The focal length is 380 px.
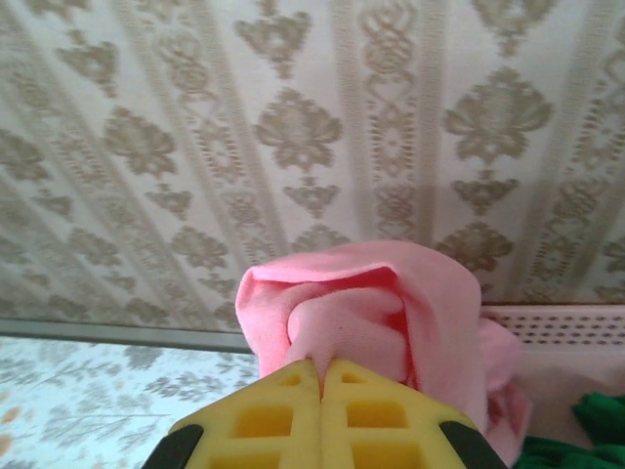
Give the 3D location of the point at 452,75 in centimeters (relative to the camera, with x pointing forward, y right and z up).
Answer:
(24.3, 8.8, 10.1)

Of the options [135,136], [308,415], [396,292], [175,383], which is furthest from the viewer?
[175,383]

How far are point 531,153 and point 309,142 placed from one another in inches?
6.45

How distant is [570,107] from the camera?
9.67 inches

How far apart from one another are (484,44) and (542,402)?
1.196ft

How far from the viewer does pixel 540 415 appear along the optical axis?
390mm

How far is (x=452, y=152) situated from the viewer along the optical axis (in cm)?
28.4

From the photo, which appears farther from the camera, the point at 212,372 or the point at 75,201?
the point at 212,372

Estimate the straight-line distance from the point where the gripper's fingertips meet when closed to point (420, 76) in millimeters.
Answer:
217

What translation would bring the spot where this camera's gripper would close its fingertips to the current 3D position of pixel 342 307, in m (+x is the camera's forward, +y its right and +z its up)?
(0.016, 0.007, 0.015)

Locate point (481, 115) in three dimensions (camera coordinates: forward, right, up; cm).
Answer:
(25.9, 11.4, 8.1)

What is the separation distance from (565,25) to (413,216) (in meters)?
0.169

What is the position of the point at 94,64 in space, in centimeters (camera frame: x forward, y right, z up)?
(27.6, -16.2, 12.4)

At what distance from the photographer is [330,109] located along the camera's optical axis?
273 mm

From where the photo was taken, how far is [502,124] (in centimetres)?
26.2

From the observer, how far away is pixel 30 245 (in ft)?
1.542

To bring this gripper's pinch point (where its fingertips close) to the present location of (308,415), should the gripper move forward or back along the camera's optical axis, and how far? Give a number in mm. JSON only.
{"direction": "back", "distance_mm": 28}

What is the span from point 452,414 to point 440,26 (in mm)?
226

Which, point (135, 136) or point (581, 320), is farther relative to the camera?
point (581, 320)

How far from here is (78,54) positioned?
27.2 cm

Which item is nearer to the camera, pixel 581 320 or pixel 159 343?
pixel 581 320

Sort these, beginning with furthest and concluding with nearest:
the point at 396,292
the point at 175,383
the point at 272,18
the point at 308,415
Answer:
the point at 175,383 → the point at 272,18 → the point at 396,292 → the point at 308,415

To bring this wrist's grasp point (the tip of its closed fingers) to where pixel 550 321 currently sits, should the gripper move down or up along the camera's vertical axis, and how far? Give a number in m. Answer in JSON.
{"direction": "down", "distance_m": 0.055}

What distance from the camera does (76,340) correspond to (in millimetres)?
563

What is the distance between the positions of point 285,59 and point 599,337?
1.372 ft

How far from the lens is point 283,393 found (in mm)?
74

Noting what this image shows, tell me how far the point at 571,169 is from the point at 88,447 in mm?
575
